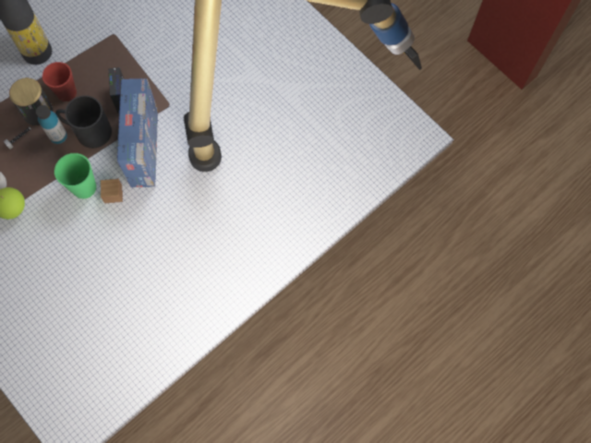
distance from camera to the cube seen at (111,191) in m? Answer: 1.8 meters
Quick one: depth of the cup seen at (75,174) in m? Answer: 1.9 meters
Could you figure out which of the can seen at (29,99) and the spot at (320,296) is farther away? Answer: the spot at (320,296)
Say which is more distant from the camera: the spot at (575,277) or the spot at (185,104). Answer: the spot at (575,277)
